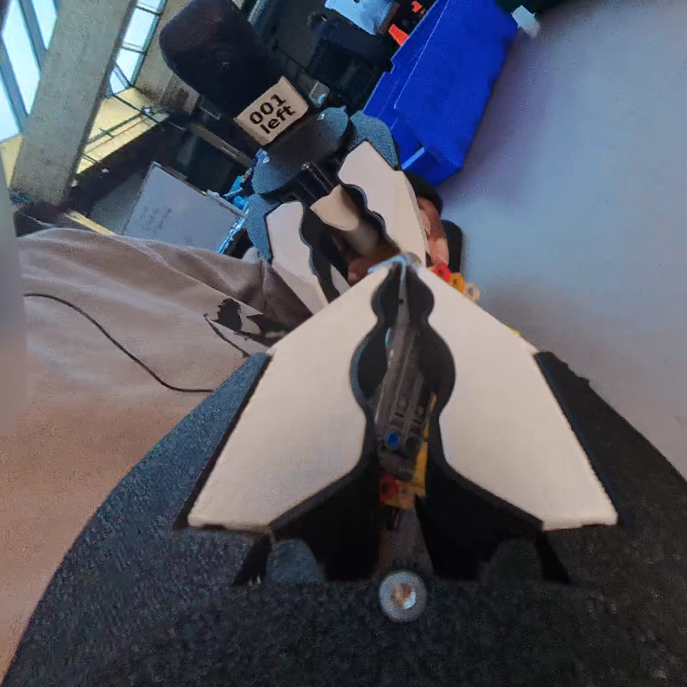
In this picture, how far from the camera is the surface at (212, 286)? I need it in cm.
The surface at (212, 286) sits about 45.3 centimetres away.

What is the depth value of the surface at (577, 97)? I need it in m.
Looks like 0.323 metres.

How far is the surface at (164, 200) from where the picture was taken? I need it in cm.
The depth is 318.3 centimetres.

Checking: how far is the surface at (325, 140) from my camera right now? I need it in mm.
About 253 millimetres from the camera.

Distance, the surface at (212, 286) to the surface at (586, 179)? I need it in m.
Straight line: 0.346 metres.

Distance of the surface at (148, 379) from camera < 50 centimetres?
Yes

